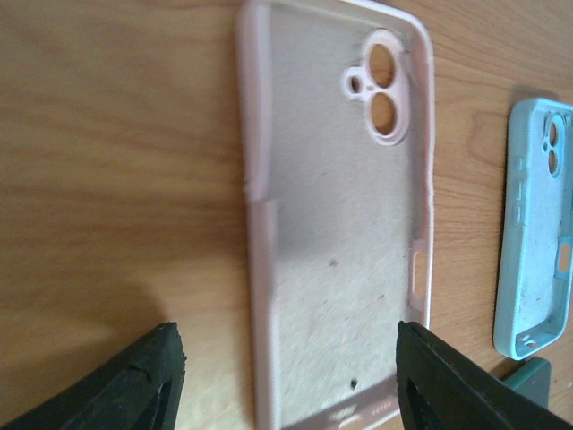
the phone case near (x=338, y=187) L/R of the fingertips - right
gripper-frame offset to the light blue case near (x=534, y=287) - right: 15.9 cm, down: 6.4 cm, forward: 11.5 cm
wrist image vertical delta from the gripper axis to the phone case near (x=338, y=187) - up: 2.9 cm
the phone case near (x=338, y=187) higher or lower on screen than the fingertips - higher
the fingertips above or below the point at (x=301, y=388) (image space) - above
